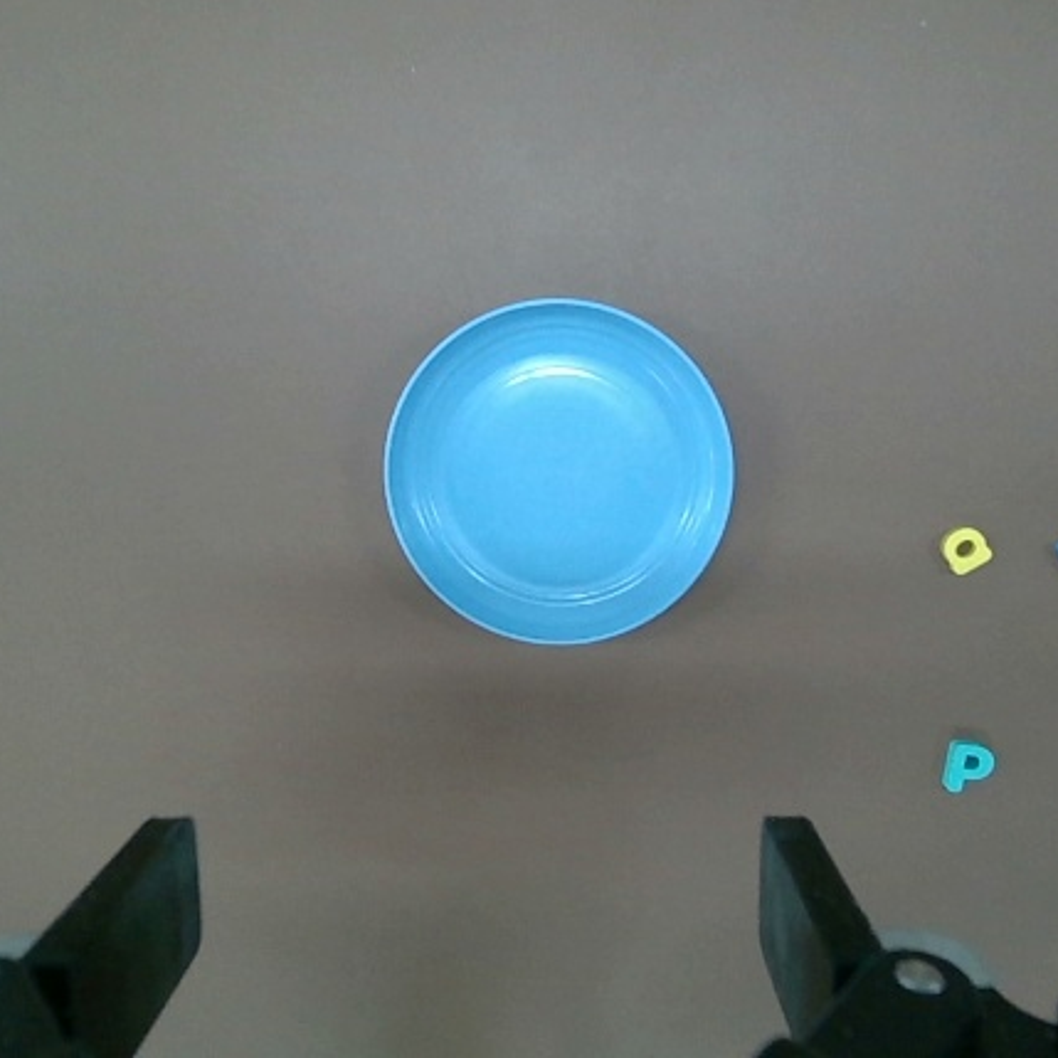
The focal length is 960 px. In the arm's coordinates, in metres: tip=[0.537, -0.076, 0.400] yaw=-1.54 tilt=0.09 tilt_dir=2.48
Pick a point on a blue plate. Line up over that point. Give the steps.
Blue plate: pixel (561, 472)
Spot straight below the gripper: (563, 477)
Offset right in the picture ≈ -0.001 m
Offset up in the picture ≈ 0.003 m
Picture right, in the arm's axes = (cos(yaw), sin(yaw)) = (cos(-1.54), sin(-1.54)) = (0.031, -1.000)
Picture up, in the arm's axes = (-sin(yaw), cos(yaw)) = (1.000, 0.031)
Move = offset right × picture right + offset up × picture up = -0.001 × (0.031, -1.000) + 0.003 × (1.000, 0.031) = (0.003, 0.001) m
New position = tip + move = (0.537, -0.076) + (0.003, 0.001) = (0.540, -0.075) m
Distance to move = √(0.003² + 0.001²) = 0.003 m
Lined up already (within 0.02 m)? 0.003 < 0.02, so yes
